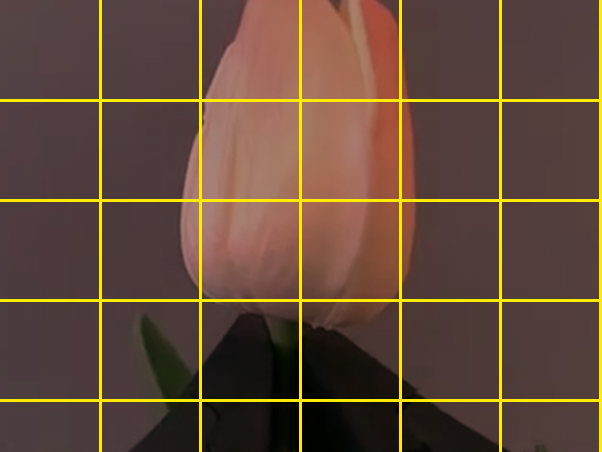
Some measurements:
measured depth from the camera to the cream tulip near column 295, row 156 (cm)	8.6
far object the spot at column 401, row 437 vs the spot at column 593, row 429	spot at column 593, row 429
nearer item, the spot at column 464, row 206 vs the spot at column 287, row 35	spot at column 287, row 35
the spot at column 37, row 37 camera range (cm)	13.3
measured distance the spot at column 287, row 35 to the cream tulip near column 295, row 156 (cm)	1.8
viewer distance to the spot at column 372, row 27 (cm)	9.2
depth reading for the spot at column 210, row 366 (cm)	8.1
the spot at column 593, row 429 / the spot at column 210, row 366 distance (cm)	13.4
